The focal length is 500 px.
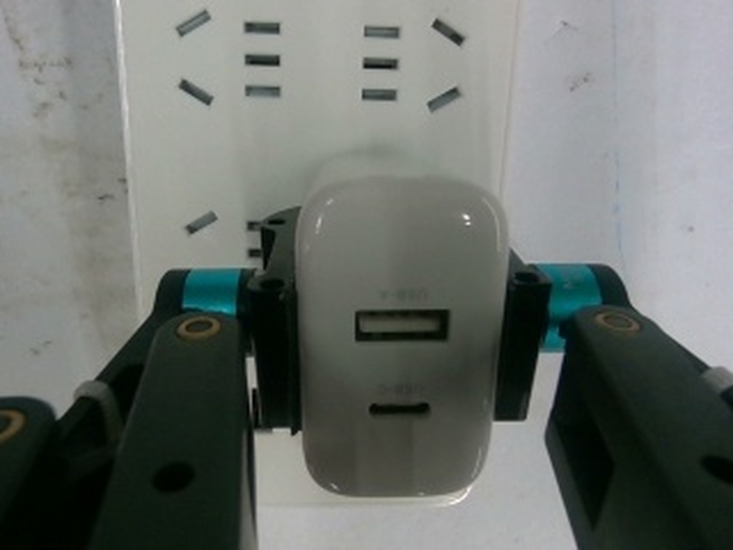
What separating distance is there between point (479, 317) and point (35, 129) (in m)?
0.124

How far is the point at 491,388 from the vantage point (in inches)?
3.44

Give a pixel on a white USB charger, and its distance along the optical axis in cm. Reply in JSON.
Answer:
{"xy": [402, 344], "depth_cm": 8.3}

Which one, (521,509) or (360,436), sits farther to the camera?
(521,509)

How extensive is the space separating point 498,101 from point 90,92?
0.102 meters

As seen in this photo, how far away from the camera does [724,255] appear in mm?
151

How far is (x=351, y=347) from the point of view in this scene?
0.083 metres

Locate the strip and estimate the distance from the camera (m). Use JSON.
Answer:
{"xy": [198, 147], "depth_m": 0.104}

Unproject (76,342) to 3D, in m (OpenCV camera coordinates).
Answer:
(-0.085, 0.020, 0.142)

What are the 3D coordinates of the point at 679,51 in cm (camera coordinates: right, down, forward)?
(8.3, -5.9, 13.6)

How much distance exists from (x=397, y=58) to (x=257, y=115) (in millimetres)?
31

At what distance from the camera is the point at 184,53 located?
99mm

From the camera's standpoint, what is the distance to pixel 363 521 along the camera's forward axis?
164 mm

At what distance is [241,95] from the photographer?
10.2 cm

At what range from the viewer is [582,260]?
148 mm

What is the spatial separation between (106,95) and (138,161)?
37 mm

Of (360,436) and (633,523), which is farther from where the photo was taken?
(360,436)

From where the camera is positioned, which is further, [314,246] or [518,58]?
[518,58]

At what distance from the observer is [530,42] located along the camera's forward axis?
0.132 m
